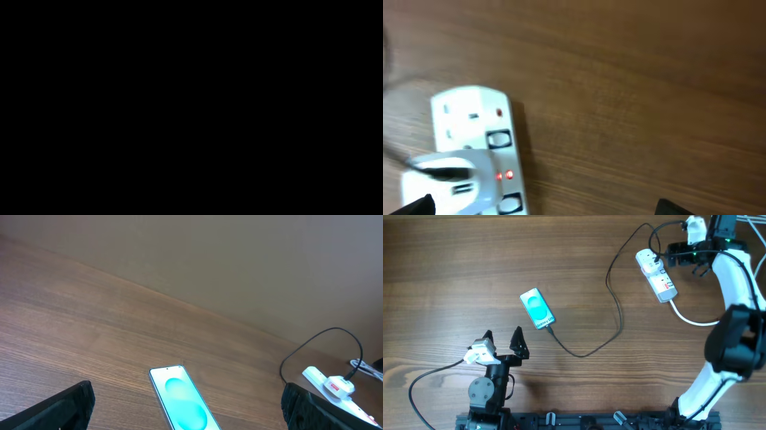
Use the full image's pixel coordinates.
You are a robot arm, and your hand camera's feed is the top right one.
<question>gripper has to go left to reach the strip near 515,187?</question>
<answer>yep</answer>
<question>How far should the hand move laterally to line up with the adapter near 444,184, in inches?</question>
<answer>2.7 inches to the left</answer>
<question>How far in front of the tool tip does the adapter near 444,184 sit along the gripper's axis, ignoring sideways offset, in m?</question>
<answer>about 0.052 meters</answer>
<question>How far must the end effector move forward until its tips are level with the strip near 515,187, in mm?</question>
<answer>about 80 millimeters</answer>
